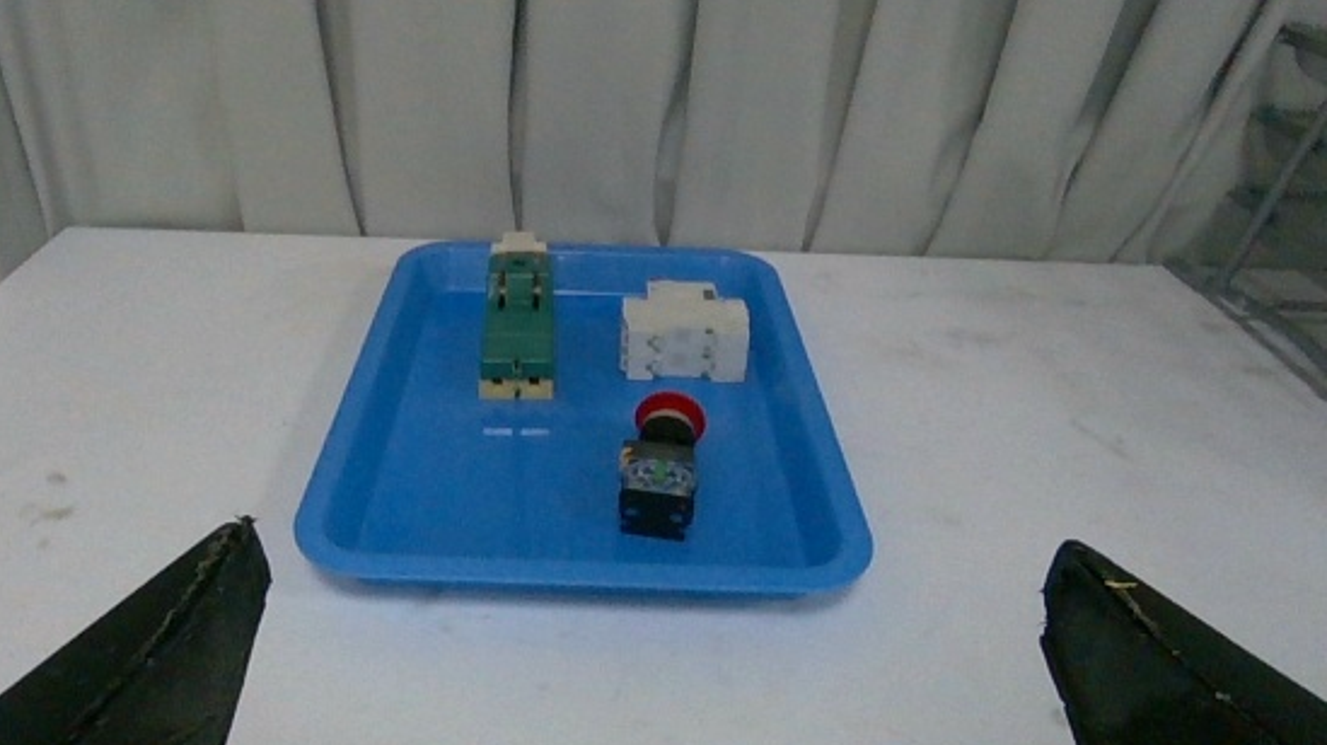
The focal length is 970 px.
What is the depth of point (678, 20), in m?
0.639
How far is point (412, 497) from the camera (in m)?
0.496
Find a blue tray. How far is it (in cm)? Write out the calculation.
Position in the image: (443, 484)
Edges: (340, 411), (831, 426)
Size in the image = sqrt((831 - 340)**2 + (426 - 411)**2) = 491 px
True size ~ 25.5 cm
Depth = focal length * true size / size in the image = 970 * 25.5 / 491 = 50.4 cm
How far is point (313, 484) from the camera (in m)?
0.453
